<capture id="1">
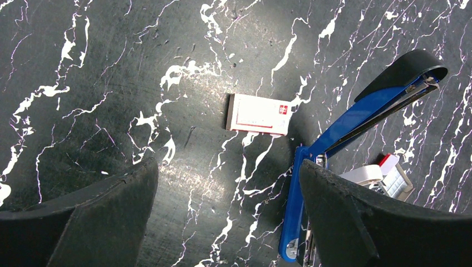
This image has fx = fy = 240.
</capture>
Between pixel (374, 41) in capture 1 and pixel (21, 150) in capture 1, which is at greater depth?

pixel (374, 41) in capture 1

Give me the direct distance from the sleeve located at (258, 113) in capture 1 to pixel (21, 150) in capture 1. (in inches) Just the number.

8.7

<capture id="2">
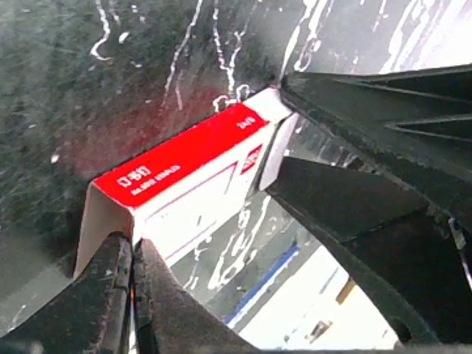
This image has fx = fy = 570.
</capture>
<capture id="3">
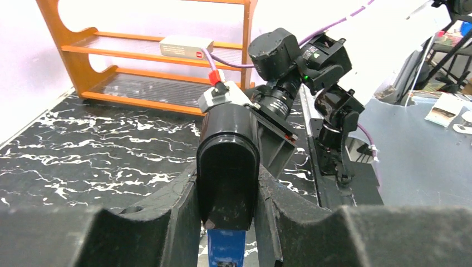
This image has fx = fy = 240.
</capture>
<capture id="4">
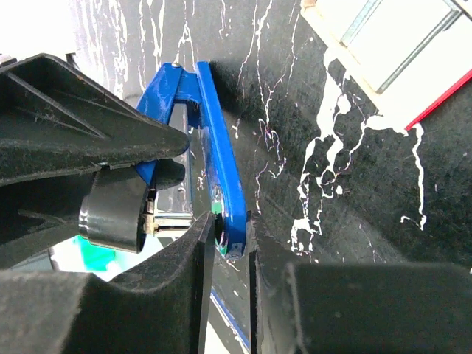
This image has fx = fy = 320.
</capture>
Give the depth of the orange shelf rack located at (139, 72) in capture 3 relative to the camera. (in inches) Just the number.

31.7

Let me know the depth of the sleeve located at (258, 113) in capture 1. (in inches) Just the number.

10.1

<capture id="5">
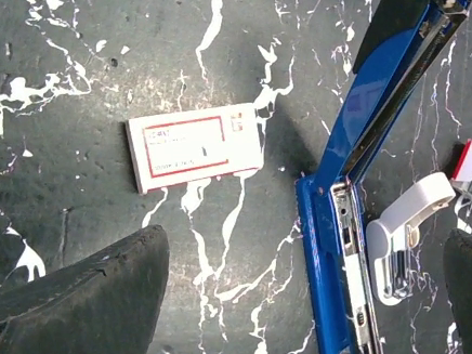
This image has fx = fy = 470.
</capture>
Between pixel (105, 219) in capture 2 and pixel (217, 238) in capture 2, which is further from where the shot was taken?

pixel (217, 238) in capture 2

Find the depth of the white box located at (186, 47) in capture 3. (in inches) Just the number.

21.7

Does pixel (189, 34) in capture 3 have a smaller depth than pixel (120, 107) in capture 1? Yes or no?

No

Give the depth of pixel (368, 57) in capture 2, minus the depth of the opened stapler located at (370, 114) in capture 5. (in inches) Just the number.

3.3

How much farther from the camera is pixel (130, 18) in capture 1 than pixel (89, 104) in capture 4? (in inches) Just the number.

2.5

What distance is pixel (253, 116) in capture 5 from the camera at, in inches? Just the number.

10.5

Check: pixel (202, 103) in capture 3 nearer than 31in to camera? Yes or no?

Yes

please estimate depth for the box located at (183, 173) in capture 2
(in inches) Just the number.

5.8

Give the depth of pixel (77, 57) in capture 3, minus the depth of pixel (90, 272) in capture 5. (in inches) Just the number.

21.6

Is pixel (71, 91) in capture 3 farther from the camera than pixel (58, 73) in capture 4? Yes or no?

Yes

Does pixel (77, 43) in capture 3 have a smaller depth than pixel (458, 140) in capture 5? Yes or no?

No

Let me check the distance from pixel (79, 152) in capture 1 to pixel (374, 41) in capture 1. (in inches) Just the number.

14.5

